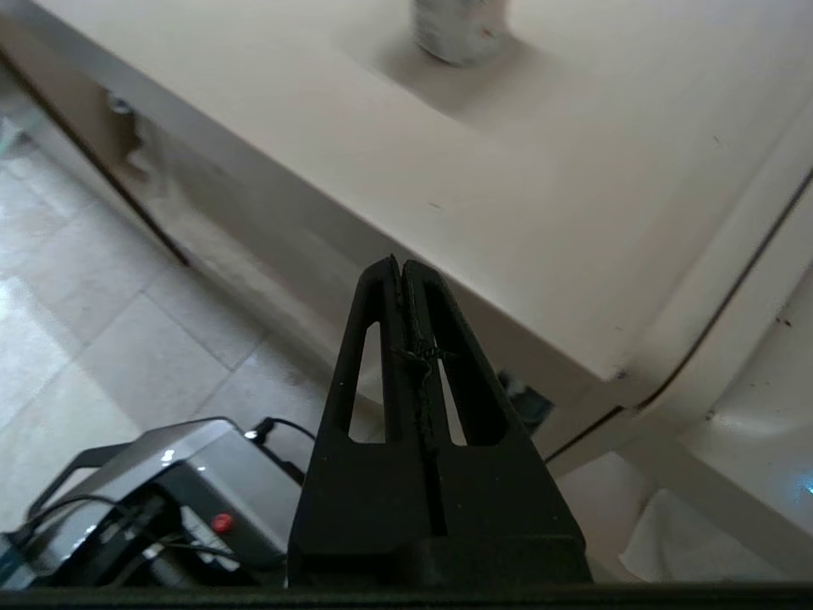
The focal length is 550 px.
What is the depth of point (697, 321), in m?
0.196
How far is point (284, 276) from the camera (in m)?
0.801
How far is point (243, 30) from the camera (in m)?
0.339
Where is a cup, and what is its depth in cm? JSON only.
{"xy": [460, 33], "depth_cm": 26.7}
